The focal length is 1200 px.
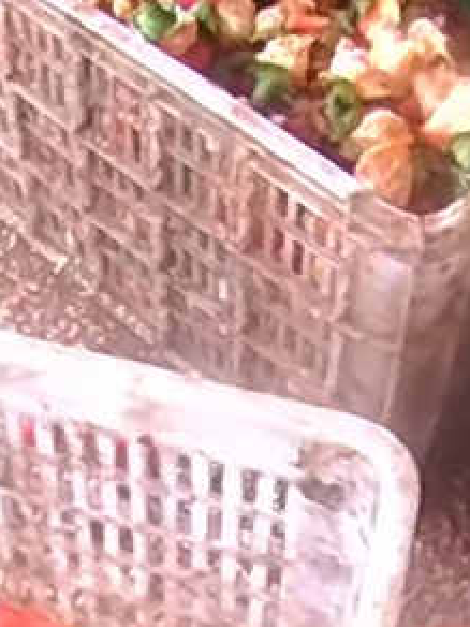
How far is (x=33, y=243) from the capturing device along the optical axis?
0.961m

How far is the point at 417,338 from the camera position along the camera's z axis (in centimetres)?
71.4

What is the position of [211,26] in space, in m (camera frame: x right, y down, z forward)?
(-0.015, -0.182, 0.746)

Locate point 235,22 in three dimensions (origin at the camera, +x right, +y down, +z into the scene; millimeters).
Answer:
(0, -184, 746)

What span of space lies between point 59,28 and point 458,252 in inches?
11.57

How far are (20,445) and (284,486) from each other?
0.136m

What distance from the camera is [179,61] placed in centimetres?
70.7

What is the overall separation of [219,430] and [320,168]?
0.167 metres

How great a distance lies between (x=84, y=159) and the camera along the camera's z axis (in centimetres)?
83.8

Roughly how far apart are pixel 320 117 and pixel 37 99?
220mm

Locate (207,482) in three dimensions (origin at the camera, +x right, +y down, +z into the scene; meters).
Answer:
(-0.013, 0.081, 0.591)

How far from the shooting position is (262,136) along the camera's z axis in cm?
67.7

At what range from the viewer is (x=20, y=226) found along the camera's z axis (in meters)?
0.972

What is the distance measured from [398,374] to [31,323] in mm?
326

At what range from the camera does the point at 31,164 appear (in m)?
0.900

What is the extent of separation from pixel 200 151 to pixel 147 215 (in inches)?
3.97

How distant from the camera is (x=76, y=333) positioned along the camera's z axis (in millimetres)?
927

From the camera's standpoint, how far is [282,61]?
73.7cm
